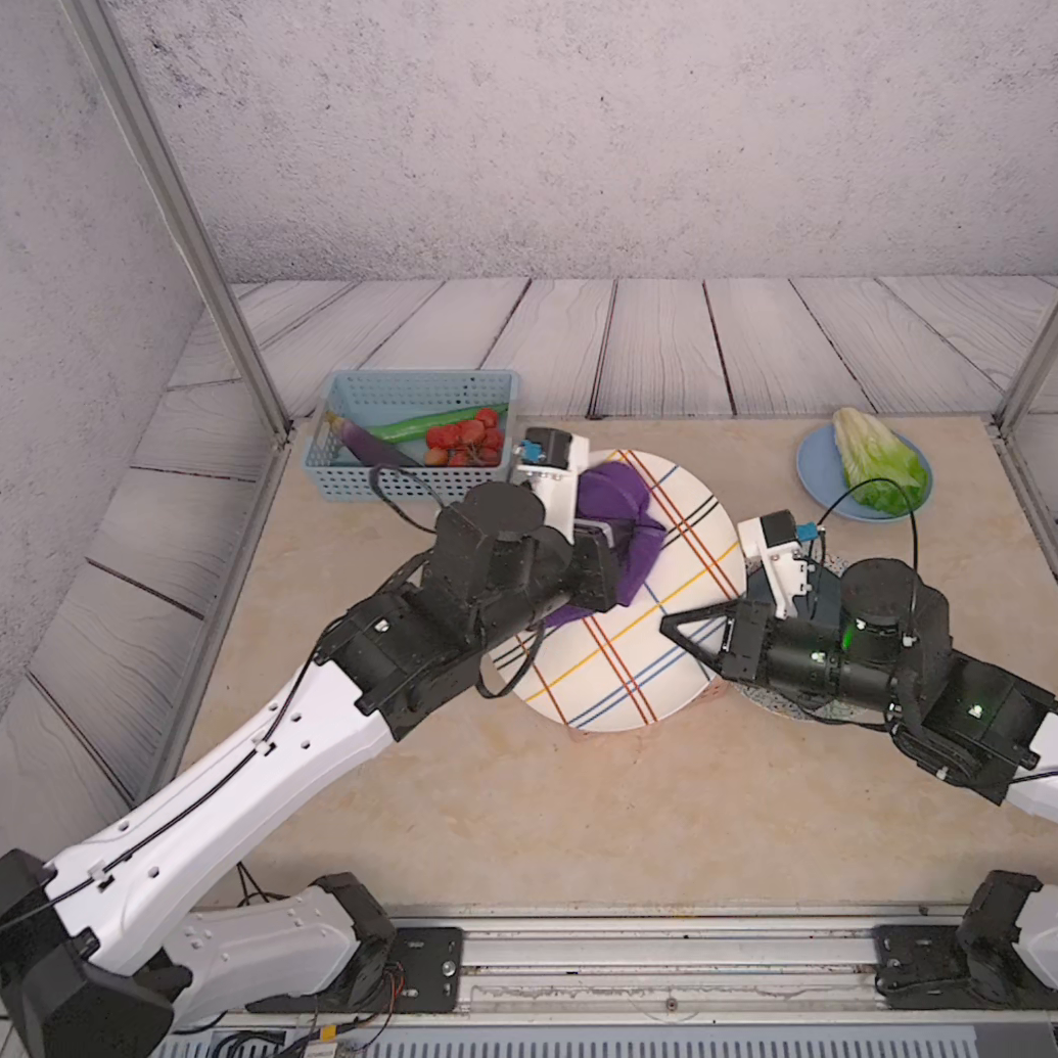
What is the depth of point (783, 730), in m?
0.906
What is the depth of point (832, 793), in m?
0.863
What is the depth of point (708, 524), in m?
0.686
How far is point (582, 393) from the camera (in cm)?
124.0
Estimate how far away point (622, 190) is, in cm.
98.6
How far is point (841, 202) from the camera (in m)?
0.999
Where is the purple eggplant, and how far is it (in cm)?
(371, 451), 117.2 cm
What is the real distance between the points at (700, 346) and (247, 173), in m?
0.651
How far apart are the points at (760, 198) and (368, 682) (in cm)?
78.1
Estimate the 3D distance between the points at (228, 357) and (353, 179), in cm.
34.9
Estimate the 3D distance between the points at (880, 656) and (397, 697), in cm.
32.6
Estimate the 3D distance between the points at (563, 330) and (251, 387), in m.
0.489
